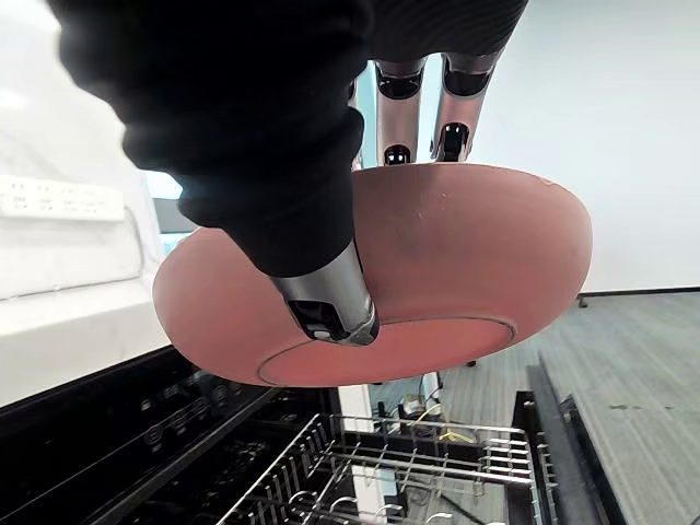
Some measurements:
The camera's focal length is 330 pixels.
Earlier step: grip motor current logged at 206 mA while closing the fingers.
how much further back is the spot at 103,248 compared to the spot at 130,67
561 mm.
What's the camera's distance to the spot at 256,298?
112 mm.
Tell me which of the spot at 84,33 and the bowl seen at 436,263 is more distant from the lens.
The bowl seen at 436,263.
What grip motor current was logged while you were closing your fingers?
206 mA
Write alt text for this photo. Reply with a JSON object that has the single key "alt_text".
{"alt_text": "A robot hand with black ribbed covering and silver fingers holds a pink bowl above an open wire rack."}
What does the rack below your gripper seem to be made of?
Metal wire
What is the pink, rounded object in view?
It is a bowl, held in your robotic hand.
